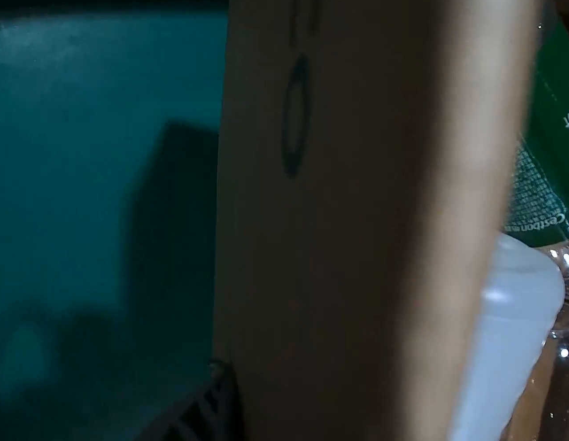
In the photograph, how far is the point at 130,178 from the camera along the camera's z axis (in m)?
0.340

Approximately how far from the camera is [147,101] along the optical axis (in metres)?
0.336

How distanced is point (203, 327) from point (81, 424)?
0.446ft

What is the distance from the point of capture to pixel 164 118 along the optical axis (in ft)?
1.131

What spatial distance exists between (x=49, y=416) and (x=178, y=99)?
28.4cm

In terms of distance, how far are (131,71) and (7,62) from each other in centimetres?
8.6

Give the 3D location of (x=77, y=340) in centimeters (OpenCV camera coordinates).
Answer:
(-17.0, 9.5, 33.7)

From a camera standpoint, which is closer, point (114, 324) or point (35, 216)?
point (35, 216)

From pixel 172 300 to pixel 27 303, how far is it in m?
0.116

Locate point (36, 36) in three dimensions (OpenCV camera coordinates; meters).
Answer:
(-0.171, -0.130, 0.288)

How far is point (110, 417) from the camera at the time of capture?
362 mm

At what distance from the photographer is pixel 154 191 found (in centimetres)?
35.0

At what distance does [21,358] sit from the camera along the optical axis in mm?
316

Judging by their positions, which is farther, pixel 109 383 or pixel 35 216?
pixel 109 383

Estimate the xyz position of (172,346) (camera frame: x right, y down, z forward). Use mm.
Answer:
(-103, 113, 381)

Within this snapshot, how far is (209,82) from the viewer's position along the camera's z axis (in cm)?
35.8

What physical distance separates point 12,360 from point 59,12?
26.1cm

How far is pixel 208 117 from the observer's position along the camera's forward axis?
1.189ft

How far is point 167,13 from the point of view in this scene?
0.332m

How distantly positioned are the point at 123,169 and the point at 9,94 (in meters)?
0.094
